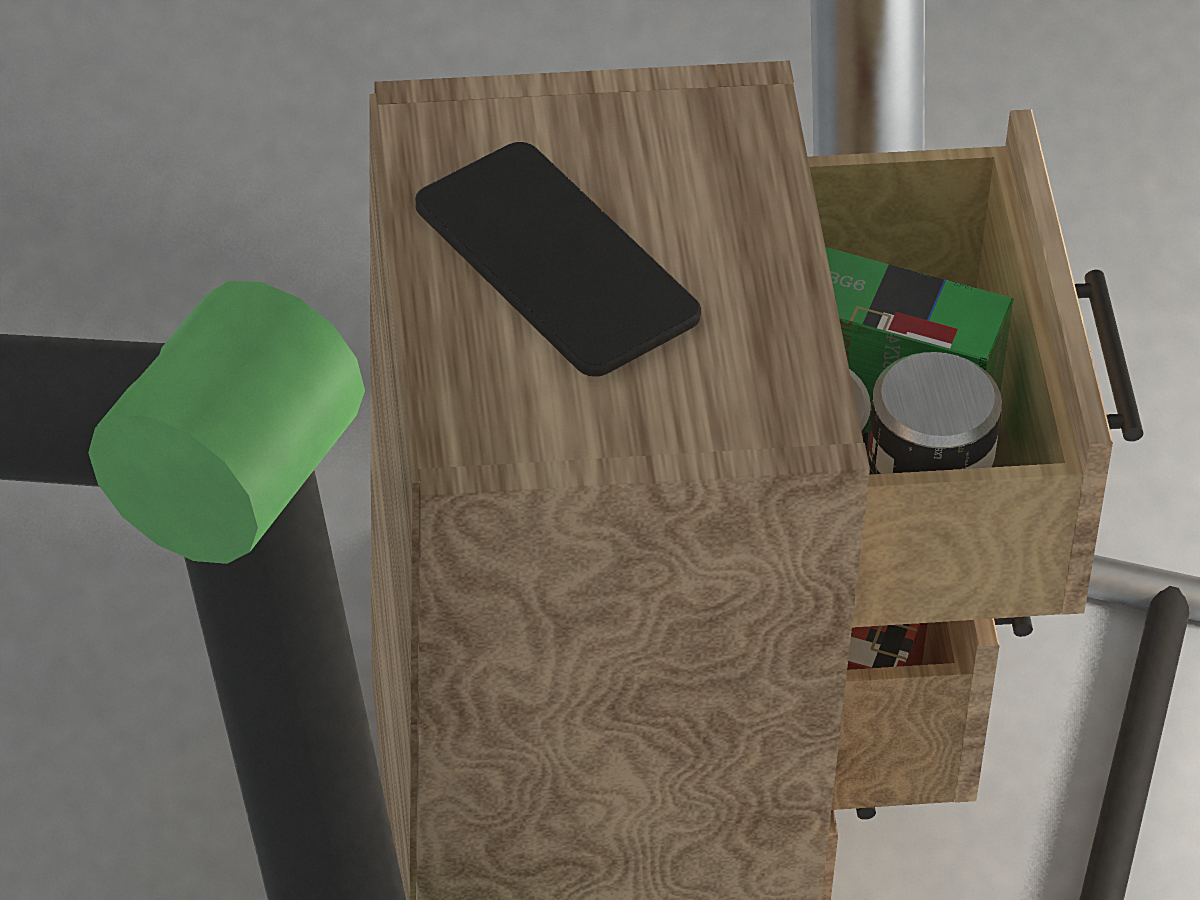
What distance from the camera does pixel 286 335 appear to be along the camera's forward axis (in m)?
2.222

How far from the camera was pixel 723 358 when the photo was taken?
2.403 meters

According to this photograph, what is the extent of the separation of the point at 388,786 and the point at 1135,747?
447mm

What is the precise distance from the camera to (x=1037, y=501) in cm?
243.2

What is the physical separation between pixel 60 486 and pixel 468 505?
0.687m

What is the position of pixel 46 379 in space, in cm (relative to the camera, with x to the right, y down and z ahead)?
(-26.0, -3.3, 224.5)

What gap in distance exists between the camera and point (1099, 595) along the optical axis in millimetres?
2927

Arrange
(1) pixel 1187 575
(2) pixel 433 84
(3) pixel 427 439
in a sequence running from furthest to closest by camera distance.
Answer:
1. (1) pixel 1187 575
2. (2) pixel 433 84
3. (3) pixel 427 439

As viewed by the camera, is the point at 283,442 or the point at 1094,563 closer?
the point at 283,442

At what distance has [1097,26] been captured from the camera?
3289 millimetres

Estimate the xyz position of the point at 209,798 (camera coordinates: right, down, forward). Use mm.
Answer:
(-230, 206, 2815)

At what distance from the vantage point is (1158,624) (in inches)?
114.04

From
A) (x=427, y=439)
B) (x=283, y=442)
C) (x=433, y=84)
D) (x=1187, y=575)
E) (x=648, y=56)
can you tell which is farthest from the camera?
(x=648, y=56)

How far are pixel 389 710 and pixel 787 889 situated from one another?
0.254 metres

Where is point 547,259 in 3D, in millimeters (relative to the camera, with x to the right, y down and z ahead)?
(-27, -97, 2434)

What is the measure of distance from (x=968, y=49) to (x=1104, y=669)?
0.550 meters

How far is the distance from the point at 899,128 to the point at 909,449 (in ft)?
1.120

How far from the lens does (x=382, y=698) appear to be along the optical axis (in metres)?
2.764

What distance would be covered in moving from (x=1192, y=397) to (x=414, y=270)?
2.569ft

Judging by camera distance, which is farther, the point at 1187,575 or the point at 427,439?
the point at 1187,575

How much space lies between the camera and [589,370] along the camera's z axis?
2387 millimetres

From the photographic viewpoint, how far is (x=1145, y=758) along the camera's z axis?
9.279 feet
